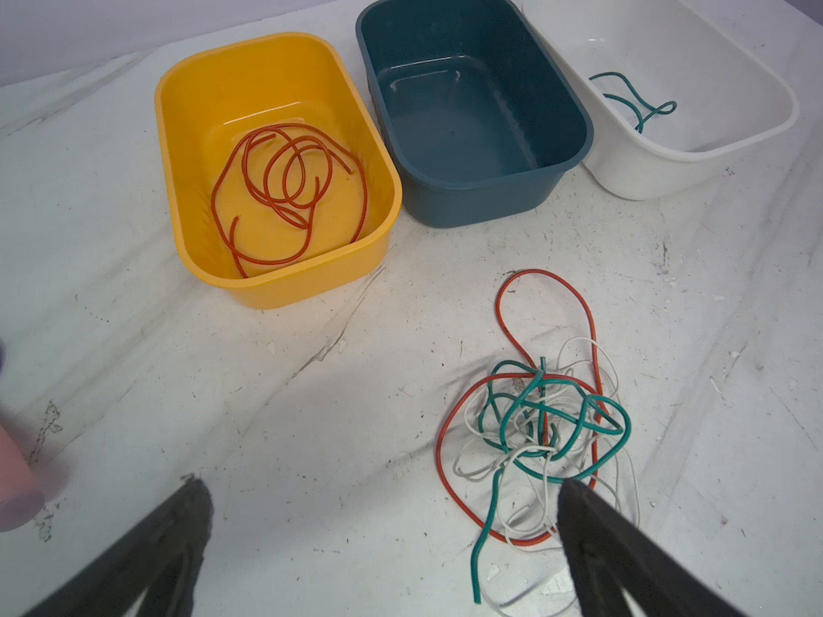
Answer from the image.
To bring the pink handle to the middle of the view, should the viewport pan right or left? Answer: Left.
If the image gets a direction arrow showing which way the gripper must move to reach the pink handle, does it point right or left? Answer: Left.
